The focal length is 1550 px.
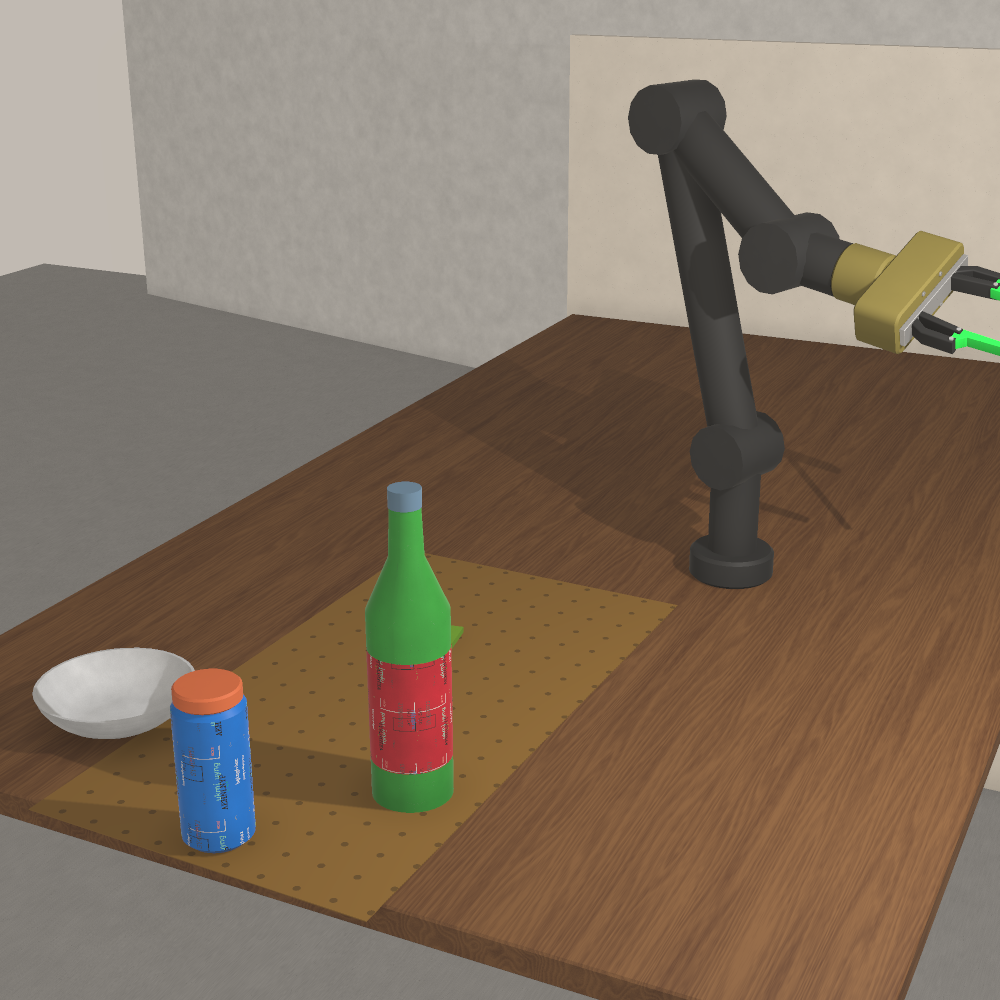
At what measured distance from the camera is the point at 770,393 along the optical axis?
8.550 ft

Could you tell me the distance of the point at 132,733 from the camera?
151.1 centimetres

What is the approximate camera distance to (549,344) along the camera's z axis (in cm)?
290.0

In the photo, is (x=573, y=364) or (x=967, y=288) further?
(x=573, y=364)

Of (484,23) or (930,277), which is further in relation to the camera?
(484,23)

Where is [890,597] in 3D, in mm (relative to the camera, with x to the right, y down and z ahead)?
(463, 116, 1842)

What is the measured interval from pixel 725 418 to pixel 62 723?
818mm

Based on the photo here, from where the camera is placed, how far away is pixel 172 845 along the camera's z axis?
1.36 meters

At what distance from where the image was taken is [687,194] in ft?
5.82

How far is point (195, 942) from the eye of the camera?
2.61 metres

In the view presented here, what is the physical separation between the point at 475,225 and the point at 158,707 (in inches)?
166.32

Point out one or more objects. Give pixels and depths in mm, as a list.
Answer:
- bottle (409,668): 1357 mm

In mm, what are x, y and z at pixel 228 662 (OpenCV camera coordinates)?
(-296, 177, 1692)

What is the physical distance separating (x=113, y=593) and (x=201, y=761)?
60.0 cm

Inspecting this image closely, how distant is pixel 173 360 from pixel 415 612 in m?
4.78

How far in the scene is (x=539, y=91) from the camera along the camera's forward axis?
5279 mm

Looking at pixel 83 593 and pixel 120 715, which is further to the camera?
pixel 83 593

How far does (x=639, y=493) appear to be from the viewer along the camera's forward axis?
85.39 inches
